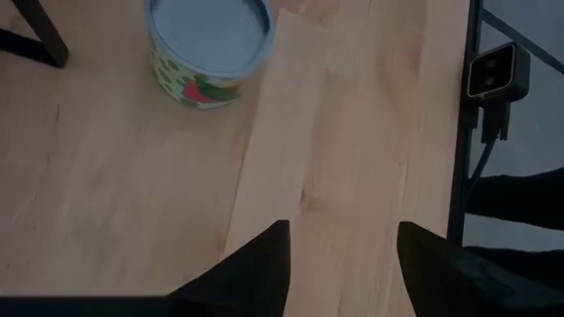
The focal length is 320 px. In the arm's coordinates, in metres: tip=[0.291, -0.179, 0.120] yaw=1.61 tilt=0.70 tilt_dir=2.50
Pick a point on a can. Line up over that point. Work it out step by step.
Can: pixel (212, 35)
Where the gripper would land: (249, 237)
Gap right in the picture ~ -0.040 m
Gap up in the picture ~ 0.106 m
Picture right, in the arm's axes = (cos(yaw), sin(yaw)) = (cos(1.61), sin(1.61)) = (-0.039, 0.999)
Picture up, in the arm's axes = (-sin(yaw), cos(yaw)) = (-0.999, -0.039)
Move = gap right * picture right + gap up * picture up = -0.040 * (-0.039, 0.999) + 0.106 * (-0.999, -0.039) = (-0.104, -0.044) m
Goal = tip + move = (0.291, -0.179) + (-0.104, -0.044) = (0.187, -0.223) m
Length of the move = sqrt((-0.104)**2 + (-0.044)**2) = 0.113 m
Lined up to begin with (within 0.02 m)? 0.113 >= 0.02, so no
